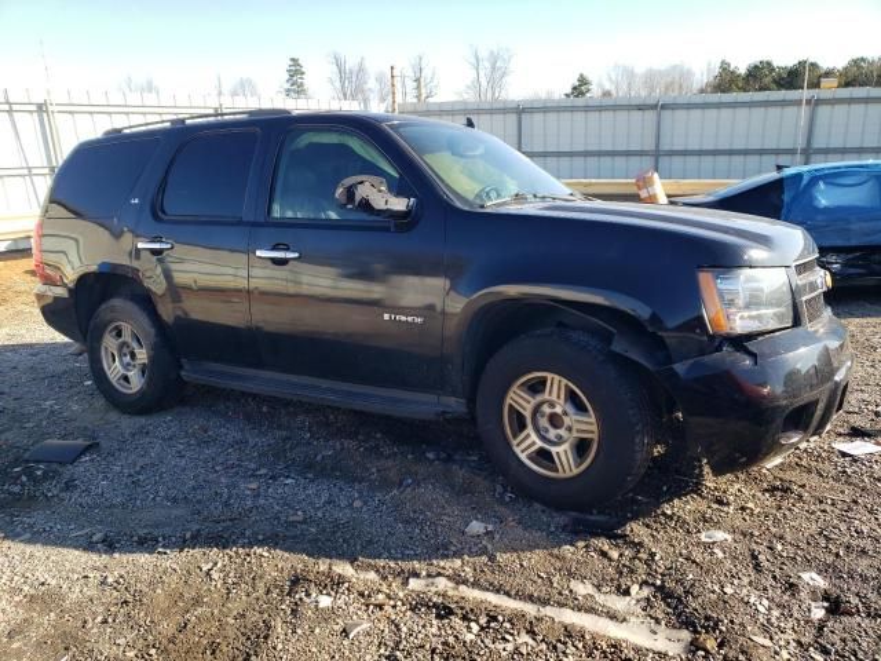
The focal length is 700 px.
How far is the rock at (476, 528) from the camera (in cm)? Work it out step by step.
Endpoints: (464, 528), (493, 528)
Actual span ≈ 13.7 cm
Span in the image = 493 - 464 = 29 px
Depth = focal length × actual span / span in the image = 700 × 13.7 / 29 = 330.7 cm
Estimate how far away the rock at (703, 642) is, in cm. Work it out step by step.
Endpoints: (692, 638), (718, 649)
Actual span ≈ 10.0 cm
Span in the image = √((718 - 692)² + (649 - 638)²) = 28 px
Depth = focal length × actual span / span in the image = 700 × 10.0 / 28 = 250.0 cm
